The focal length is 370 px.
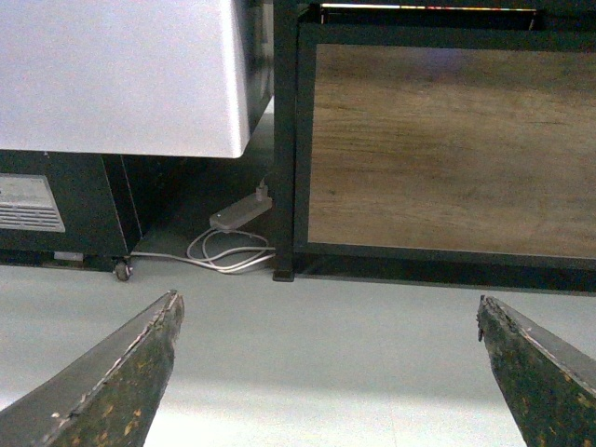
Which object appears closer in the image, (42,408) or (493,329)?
(42,408)

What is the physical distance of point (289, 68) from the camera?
621mm

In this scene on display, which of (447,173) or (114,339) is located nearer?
(114,339)

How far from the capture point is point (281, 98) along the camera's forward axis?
0.65 m

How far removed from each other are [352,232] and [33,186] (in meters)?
0.70

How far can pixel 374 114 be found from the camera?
2.139 feet

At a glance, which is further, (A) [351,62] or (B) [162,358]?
(A) [351,62]

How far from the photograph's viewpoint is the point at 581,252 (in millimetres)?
768

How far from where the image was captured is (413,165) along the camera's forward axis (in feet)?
2.28

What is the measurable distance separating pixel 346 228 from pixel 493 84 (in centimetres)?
37.0

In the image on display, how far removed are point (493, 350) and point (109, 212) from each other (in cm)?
86.4

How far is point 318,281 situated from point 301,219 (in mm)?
181

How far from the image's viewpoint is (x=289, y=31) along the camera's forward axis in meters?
0.60

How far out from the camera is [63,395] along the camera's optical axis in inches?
2.45

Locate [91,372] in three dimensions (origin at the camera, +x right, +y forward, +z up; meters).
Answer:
(-0.038, 0.067, -0.027)

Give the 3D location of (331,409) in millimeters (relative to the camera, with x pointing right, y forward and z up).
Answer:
(62, 662, -326)

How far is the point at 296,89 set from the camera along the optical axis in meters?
0.65
